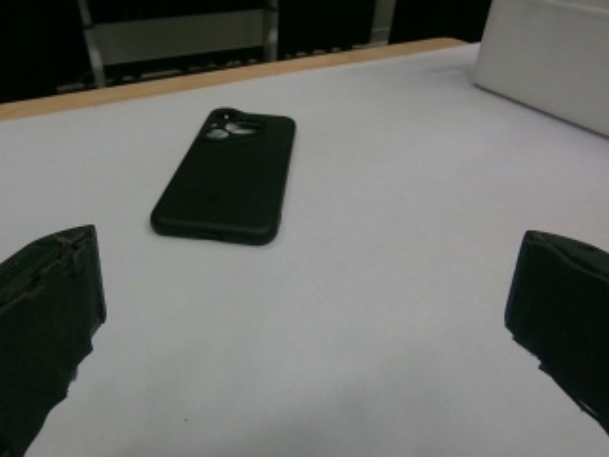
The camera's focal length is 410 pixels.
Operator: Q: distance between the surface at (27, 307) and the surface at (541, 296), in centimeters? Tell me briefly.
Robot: Measured in 3D, the distance from the surface at (27, 307) to the surface at (541, 296) is 9.2 cm.
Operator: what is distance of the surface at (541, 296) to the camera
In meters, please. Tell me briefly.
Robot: Measured from the camera, the surface at (541, 296) is 0.085 m away.
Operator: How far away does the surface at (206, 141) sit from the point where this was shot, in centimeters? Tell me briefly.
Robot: From where the picture was taken, the surface at (206, 141) is about 31.4 cm away.
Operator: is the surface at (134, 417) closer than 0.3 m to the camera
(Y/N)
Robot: Y
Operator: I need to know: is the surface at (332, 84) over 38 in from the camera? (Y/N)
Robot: N
